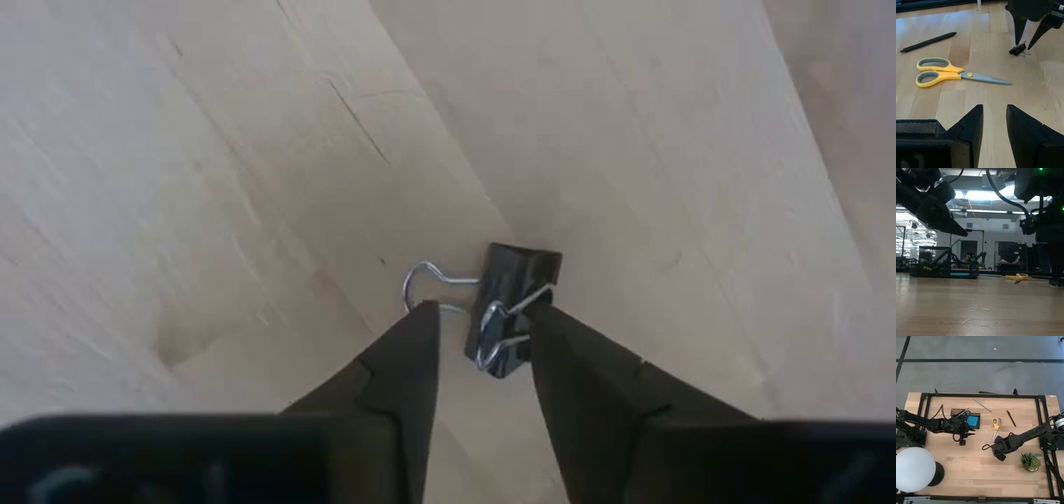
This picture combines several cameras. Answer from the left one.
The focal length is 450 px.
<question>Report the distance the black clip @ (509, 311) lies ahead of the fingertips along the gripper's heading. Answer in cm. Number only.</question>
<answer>1.0</answer>
